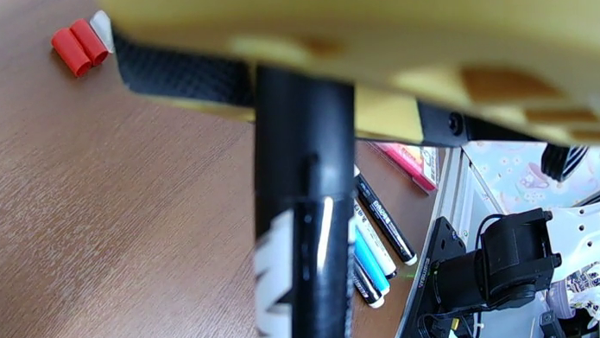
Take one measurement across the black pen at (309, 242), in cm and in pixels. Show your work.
Physical size ≈ 1.3 cm
Endpoints: (255, 242), (350, 242)
Size in the image = 350 - 255 = 95 px
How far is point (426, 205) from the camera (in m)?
0.443
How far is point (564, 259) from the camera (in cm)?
26.1
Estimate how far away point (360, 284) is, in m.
0.300
